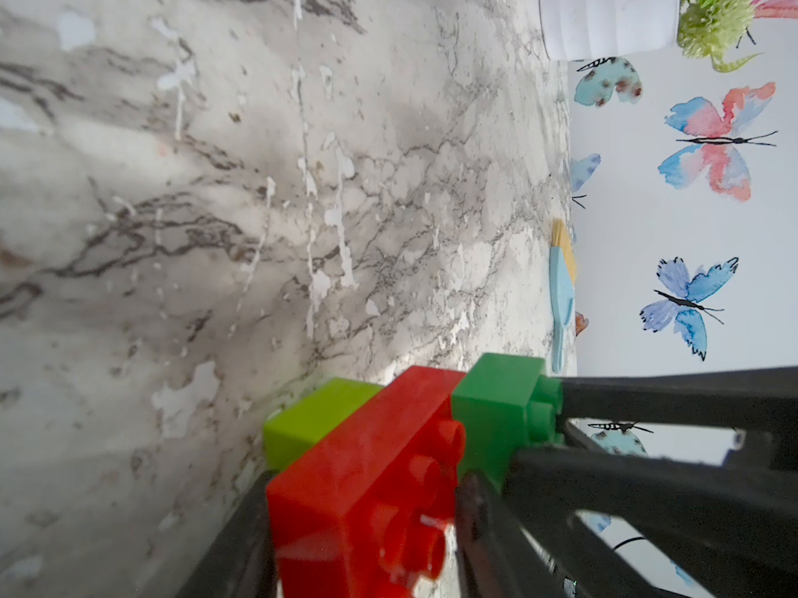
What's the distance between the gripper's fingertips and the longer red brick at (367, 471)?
2.9 centimetres
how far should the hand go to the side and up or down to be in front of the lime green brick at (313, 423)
left by 1.1 centimetres, up by 1.9 centimetres
